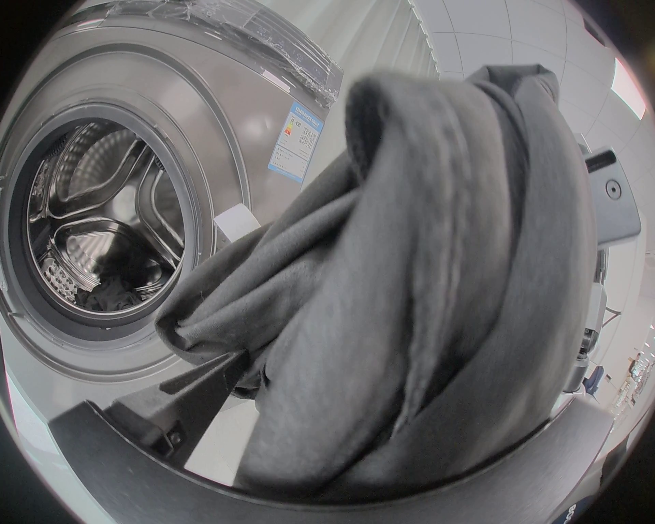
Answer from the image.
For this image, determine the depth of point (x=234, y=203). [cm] 21.5 cm
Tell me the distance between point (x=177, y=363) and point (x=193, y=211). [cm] 26.0 cm
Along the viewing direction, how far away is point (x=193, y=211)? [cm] 18.1 cm
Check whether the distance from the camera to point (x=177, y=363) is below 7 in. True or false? False
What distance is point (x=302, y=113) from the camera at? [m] 0.214 m
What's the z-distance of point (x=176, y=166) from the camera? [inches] 5.7 in
